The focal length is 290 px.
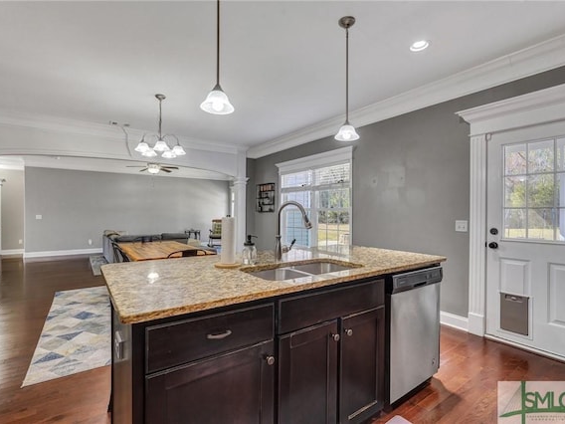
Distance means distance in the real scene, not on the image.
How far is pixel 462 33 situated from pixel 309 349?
2659 millimetres

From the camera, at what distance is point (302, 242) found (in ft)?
18.1

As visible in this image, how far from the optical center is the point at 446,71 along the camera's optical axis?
9.71 ft

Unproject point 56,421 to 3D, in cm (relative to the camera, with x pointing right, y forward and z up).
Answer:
(-138, 175, -127)

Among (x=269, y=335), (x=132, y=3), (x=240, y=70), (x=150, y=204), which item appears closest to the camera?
(x=269, y=335)

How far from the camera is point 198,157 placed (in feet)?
19.4

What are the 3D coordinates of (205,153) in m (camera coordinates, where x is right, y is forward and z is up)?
(-1.60, 6.01, 1.21)

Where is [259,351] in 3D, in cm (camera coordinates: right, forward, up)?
(-10, 127, -61)

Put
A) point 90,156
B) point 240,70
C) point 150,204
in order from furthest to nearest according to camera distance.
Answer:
point 150,204 → point 90,156 → point 240,70

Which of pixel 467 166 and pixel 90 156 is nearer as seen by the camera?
pixel 467 166

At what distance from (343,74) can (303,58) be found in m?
0.55

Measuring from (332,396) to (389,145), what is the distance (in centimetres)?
313

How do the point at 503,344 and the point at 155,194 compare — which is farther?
the point at 155,194

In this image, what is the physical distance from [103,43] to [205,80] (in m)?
0.99

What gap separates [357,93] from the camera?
3.53 meters

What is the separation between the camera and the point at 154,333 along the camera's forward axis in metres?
1.01

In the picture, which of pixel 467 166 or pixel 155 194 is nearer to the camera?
pixel 467 166

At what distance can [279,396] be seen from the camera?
52.5 inches

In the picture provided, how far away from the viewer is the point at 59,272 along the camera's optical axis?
6.03 m

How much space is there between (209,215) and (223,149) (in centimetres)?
517

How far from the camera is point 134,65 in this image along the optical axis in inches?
113

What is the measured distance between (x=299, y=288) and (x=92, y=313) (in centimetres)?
347

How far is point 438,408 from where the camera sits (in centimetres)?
187
